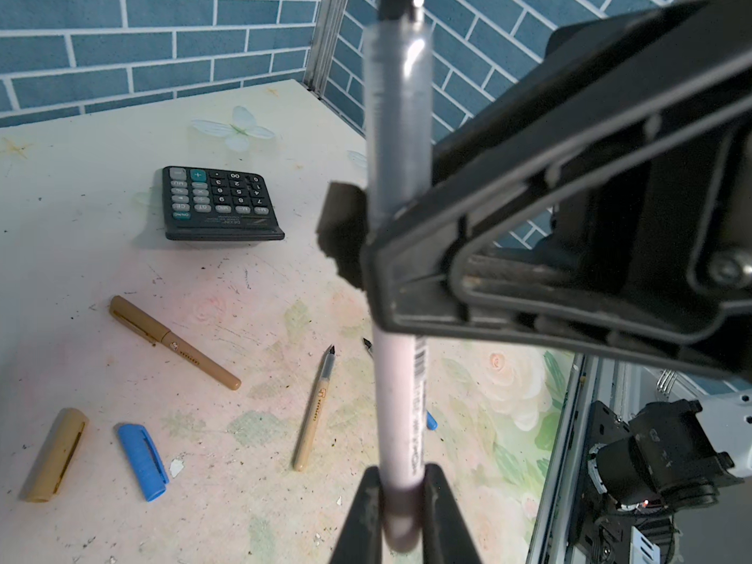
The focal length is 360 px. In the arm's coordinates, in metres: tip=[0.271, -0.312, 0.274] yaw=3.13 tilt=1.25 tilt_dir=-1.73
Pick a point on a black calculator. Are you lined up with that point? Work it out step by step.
Black calculator: pixel (216, 203)
Where the gripper would land if lowered vertically: (397, 481)
Gap right in the image ≈ -0.133 m
Gap up in the image ≈ 0.327 m
Image right, in the arm's axes = (cos(yaw), sin(yaw)) = (cos(3.13), sin(3.13)) = (-1.000, 0.012)
Image up, in the arm's axes = (-sin(yaw), cos(yaw)) = (-0.012, -1.000)
Move = gap right × image right + gap up × image up = -0.133 × (-1.000, 0.012) + 0.327 × (-0.012, -1.000) = (0.129, -0.329) m
Target = tip + move = (0.271, -0.312) + (0.129, -0.329) = (0.400, -0.641) m
Length of the move = √(0.129² + (-0.329)²) = 0.353 m
Lined up (within 0.02 m)? 0.353 ≥ 0.02, so no
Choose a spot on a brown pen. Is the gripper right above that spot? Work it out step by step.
Brown pen: pixel (126, 312)
Where the gripper would land if lowered vertically: (397, 481)
Gap right in the image ≈ -0.162 m
Gap up in the image ≈ 0.179 m
Image right, in the arm's axes = (cos(yaw), sin(yaw)) = (cos(3.13), sin(3.13)) = (-1.000, 0.012)
Image up, in the arm's axes = (-sin(yaw), cos(yaw)) = (-0.012, -1.000)
Move = gap right × image right + gap up × image up = -0.162 × (-1.000, 0.012) + 0.179 × (-0.012, -1.000) = (0.160, -0.181) m
Target = tip + move = (0.271, -0.312) + (0.160, -0.181) = (0.431, -0.493) m
Length of the move = √(0.160² + (-0.181)²) = 0.242 m
Lined up (within 0.02 m)? 0.242 ≥ 0.02, so no
